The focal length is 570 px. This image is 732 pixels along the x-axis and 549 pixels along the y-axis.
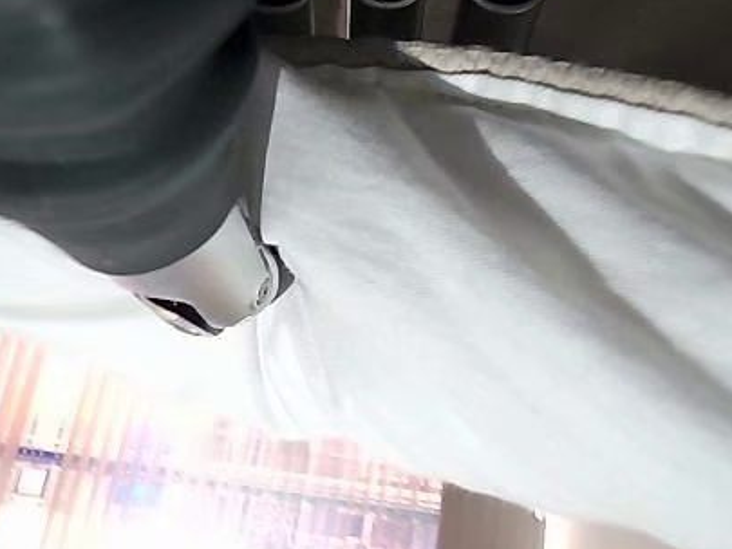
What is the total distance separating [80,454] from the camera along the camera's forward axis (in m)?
1.529

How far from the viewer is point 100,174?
78 millimetres

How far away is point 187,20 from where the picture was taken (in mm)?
68

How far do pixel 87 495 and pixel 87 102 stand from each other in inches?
69.19

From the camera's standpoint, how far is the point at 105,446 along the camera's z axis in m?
1.557

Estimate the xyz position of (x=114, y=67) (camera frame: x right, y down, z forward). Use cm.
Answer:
(-3.0, -2.5, 6.4)

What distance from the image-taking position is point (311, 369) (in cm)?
14.8

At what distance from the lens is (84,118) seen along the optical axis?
68 millimetres

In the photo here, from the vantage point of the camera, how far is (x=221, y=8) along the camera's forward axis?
7.2 cm

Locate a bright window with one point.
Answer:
[112,510]

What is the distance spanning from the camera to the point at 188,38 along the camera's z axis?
0.070 meters

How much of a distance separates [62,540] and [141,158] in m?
1.782

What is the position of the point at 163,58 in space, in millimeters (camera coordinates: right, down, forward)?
(-25, -27, 69)
